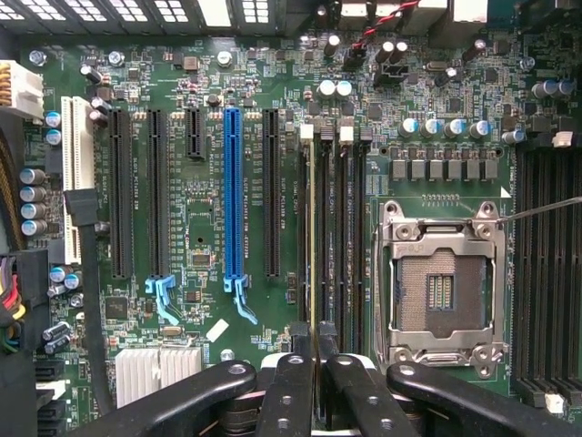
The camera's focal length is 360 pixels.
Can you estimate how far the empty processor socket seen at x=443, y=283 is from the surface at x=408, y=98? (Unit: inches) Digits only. 4.2
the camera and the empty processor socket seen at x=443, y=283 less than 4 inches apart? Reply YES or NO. NO.
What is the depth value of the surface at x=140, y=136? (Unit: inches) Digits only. 7.8
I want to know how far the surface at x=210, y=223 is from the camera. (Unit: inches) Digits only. 7.9
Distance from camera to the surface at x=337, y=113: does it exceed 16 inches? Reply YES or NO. NO.
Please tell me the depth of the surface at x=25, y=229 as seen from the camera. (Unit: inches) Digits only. 7.5
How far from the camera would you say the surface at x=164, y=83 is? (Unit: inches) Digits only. 7.8
